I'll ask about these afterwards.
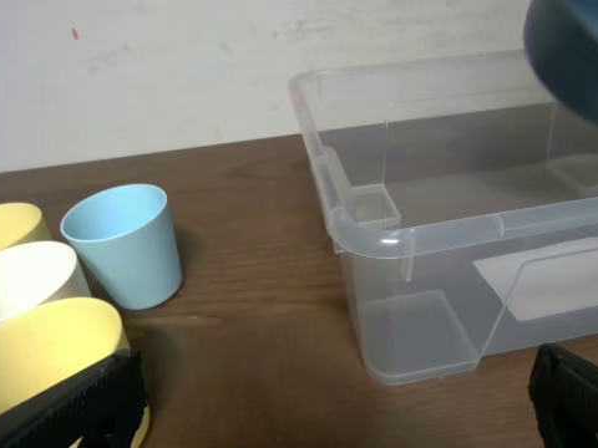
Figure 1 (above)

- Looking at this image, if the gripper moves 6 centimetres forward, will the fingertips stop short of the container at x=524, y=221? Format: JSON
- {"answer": true}
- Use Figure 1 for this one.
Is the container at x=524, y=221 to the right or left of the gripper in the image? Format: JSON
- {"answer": "right"}
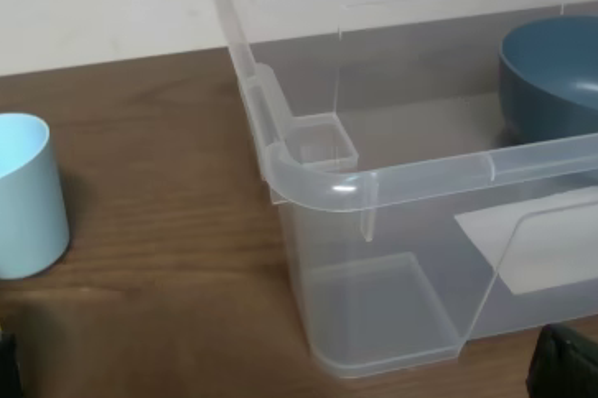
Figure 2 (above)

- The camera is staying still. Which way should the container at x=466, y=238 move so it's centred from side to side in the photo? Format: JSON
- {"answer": "left"}
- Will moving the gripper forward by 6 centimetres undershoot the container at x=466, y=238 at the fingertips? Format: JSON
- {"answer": true}
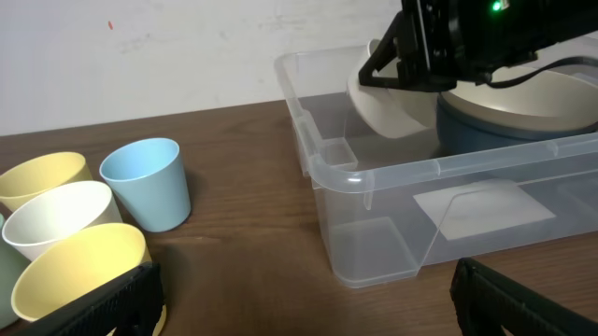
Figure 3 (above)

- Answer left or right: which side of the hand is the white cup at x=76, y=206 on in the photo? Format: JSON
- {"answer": "left"}
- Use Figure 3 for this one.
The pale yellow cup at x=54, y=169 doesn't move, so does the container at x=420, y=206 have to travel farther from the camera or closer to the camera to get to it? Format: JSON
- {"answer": "farther"}
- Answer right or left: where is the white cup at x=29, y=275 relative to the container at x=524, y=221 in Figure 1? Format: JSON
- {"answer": "left"}
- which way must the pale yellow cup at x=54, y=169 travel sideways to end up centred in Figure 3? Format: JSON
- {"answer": "right"}
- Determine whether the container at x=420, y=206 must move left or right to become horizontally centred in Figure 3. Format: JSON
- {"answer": "left"}
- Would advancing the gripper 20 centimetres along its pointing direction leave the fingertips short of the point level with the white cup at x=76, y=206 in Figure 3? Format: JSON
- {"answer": false}
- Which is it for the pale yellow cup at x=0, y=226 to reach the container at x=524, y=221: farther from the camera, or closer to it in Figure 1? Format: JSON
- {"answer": "closer"}
